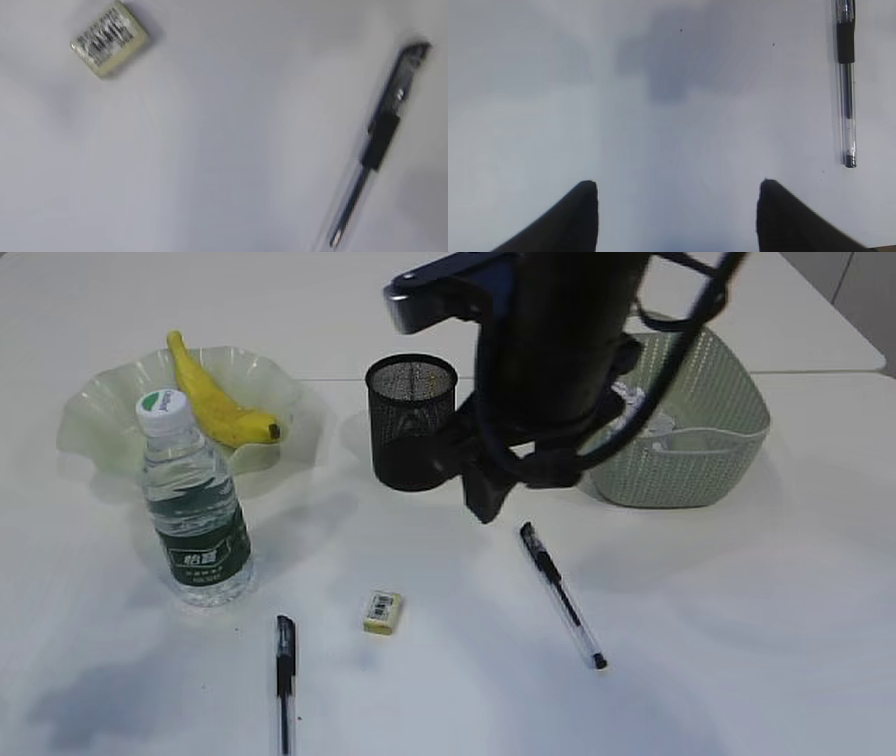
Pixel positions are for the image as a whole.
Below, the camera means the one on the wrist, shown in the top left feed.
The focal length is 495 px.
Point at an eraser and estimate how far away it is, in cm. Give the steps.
Pixel: (111, 38)
Edges: (86, 64), (135, 18)
Size in pixels = √((135 - 86)² + (64 - 18)²) = 67 px
Actual size ≈ 3.2 cm
Depth = focal length × actual size / size in pixels = 495 × 3.2 / 67 = 23.6 cm
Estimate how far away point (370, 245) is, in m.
0.274
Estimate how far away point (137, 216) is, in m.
0.266
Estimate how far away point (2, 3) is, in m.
0.248
